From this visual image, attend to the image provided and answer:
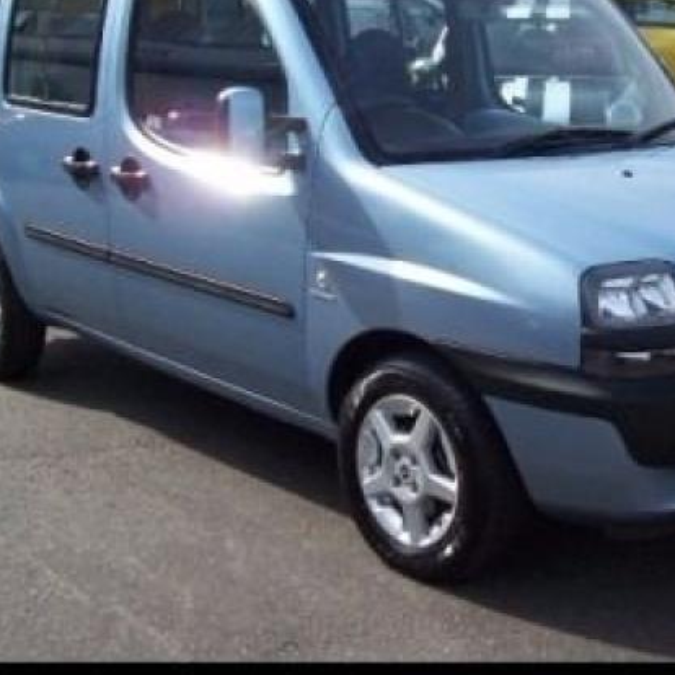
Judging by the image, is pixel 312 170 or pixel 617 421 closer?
pixel 617 421

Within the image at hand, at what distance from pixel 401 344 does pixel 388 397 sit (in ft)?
0.52

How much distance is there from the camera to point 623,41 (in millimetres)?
4899

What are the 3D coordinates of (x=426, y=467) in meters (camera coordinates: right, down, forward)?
(0.26, 0.37, 3.97)

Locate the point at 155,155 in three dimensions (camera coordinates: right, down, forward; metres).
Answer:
(-0.63, -0.63, 4.81)

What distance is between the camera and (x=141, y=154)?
4.87 meters

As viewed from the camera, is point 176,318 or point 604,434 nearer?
point 604,434

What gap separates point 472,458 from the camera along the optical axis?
381 cm

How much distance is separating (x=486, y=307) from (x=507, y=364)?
0.16 metres

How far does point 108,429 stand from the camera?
18.3ft

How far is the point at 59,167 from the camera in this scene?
17.6ft

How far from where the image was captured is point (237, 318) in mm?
4557

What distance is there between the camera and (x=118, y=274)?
5.12 meters

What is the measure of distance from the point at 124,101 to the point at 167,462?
1.33 meters

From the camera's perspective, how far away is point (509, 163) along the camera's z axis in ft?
13.6

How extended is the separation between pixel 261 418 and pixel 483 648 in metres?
2.10

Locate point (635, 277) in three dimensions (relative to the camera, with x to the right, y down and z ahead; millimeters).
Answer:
(783, -155, 3580)

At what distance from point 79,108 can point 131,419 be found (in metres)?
1.29

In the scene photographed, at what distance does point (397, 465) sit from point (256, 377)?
70 centimetres

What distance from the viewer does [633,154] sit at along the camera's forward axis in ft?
14.3
